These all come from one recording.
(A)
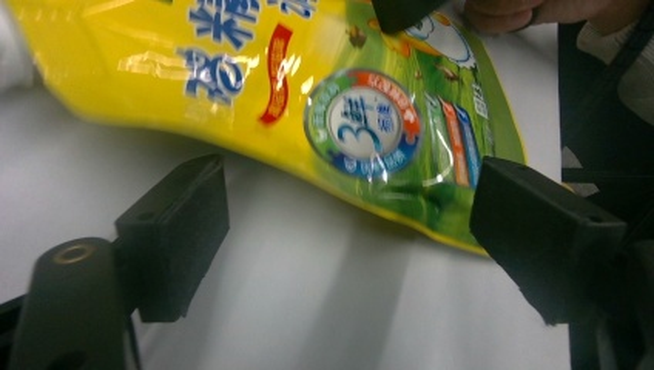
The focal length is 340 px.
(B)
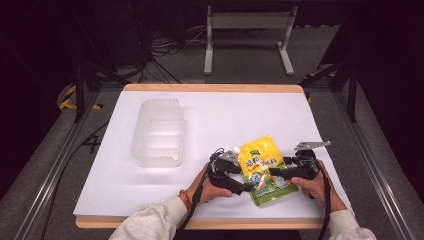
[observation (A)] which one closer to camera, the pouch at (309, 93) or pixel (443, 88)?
The pouch at (309, 93).
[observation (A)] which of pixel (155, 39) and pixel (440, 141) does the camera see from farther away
Pixel (440, 141).
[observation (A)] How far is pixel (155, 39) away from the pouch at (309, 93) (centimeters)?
About 4.8 cm.
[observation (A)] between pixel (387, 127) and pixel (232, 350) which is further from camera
Pixel (387, 127).
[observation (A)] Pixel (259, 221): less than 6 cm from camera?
No.
